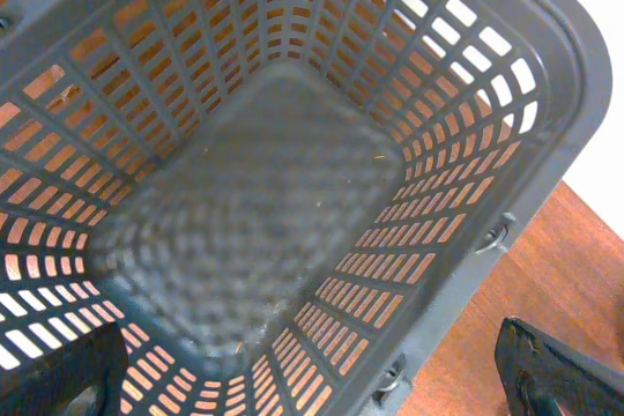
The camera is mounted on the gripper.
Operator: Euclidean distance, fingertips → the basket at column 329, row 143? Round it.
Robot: 41 cm
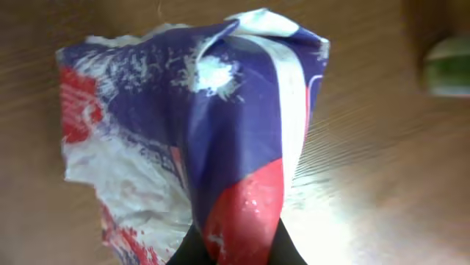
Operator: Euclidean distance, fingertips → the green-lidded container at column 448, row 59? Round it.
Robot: 31 cm
